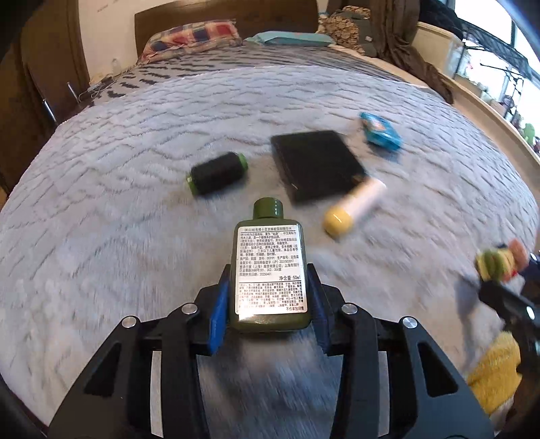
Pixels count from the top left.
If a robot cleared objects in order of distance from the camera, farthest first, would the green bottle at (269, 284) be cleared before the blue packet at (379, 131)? No
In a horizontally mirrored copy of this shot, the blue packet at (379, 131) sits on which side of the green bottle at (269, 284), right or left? Left
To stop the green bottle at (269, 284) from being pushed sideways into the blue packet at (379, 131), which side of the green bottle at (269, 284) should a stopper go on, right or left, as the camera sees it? Right
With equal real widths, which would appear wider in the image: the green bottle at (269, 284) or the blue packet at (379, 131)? The green bottle
